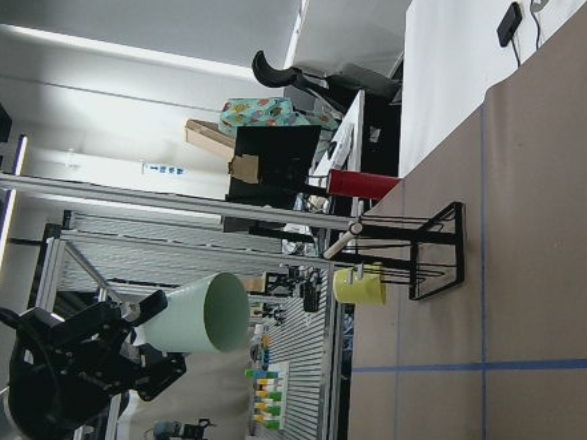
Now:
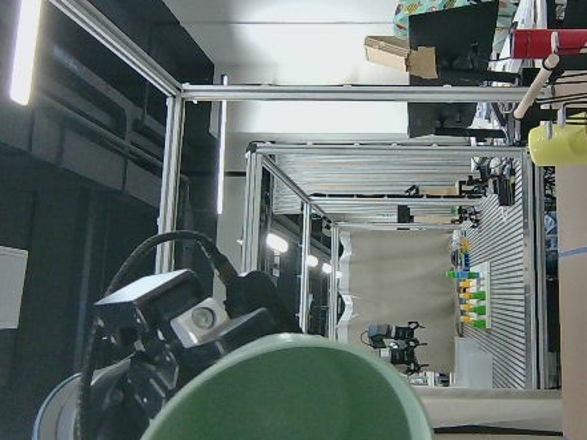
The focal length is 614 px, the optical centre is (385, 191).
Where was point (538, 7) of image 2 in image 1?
[355, 136]
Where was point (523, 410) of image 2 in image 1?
out of view
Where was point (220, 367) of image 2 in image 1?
out of view
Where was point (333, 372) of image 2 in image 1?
out of view
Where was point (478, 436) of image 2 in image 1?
out of view
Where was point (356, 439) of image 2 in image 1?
out of view
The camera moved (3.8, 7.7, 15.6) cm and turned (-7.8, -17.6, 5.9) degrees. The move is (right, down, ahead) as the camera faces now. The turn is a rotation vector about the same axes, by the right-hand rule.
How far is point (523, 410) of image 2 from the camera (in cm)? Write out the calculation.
In image 1: out of view, so can't triangulate
Depth by eye ≈ 192.0 cm
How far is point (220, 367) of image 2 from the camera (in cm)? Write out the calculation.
In image 1: out of view, so can't triangulate
Depth by eye ≈ 18.2 cm
